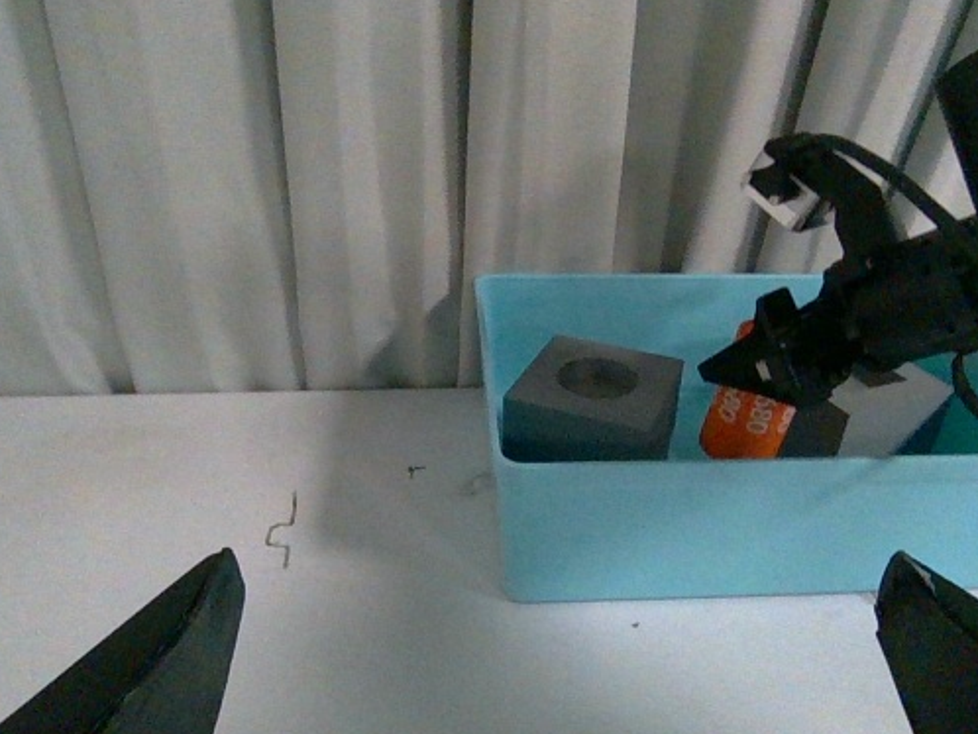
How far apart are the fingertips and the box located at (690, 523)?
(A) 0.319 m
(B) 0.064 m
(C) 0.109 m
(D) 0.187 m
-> A
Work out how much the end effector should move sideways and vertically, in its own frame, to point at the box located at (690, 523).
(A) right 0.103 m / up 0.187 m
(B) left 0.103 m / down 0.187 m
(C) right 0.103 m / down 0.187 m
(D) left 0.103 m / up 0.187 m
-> C
